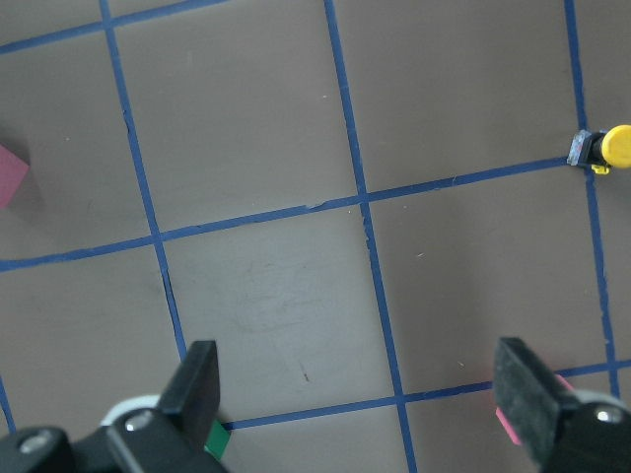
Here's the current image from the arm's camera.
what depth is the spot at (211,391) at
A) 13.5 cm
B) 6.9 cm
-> A
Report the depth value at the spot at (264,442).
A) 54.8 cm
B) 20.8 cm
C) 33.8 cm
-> A
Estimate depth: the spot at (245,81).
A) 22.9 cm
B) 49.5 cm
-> B
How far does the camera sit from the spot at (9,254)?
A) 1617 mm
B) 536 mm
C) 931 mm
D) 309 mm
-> B
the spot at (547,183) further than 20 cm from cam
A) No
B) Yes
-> B
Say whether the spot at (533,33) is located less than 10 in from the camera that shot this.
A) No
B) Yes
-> A
